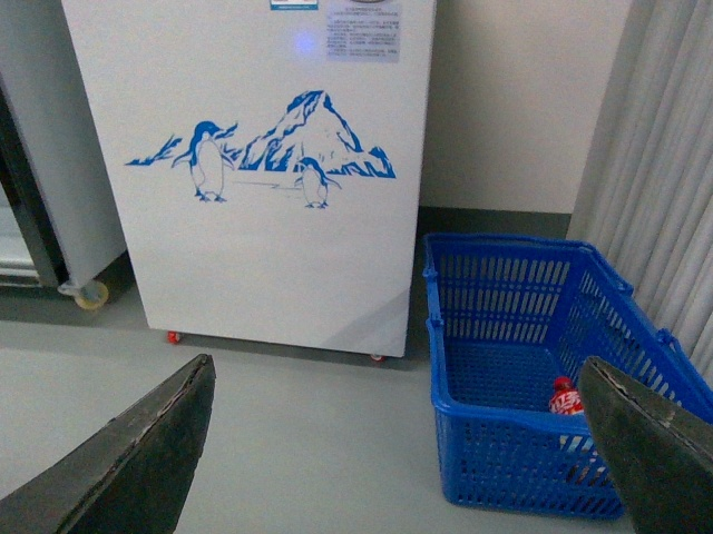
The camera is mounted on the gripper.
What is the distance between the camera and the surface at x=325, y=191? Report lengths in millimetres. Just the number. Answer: 678
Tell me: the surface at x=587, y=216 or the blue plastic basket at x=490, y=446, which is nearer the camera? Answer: blue plastic basket at x=490, y=446
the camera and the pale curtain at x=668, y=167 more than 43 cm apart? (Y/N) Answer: Y
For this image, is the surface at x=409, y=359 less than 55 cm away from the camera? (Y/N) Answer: N
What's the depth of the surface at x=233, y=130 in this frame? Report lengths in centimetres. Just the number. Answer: 64.9
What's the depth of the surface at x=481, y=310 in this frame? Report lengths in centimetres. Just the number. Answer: 93.4
